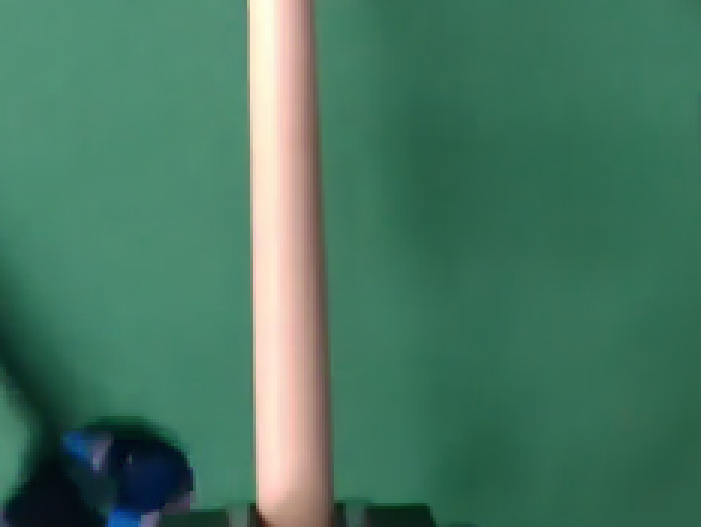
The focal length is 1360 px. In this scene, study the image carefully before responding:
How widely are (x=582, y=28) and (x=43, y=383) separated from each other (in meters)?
0.149

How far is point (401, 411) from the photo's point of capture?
308mm

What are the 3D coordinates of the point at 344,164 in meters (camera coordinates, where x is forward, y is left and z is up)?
(0.288, 0.001, 0.021)

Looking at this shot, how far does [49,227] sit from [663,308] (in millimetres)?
136

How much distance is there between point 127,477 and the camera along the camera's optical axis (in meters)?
0.332

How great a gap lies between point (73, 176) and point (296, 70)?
13.0 centimetres

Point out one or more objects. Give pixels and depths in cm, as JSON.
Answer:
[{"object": "green pool table", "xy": [555, 227], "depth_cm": 28.6}]

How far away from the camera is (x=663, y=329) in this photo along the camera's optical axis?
290mm

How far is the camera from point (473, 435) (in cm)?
30.8

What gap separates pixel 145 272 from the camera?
306 mm

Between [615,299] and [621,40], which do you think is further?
[615,299]

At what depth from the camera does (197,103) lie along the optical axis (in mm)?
288

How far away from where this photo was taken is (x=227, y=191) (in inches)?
11.60

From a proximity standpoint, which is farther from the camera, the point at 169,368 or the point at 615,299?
the point at 169,368

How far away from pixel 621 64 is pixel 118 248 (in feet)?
0.385

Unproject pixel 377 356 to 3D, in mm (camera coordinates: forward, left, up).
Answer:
(304, -6, -21)

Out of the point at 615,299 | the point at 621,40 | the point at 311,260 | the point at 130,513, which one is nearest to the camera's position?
the point at 311,260

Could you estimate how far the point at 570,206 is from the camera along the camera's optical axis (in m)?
0.283
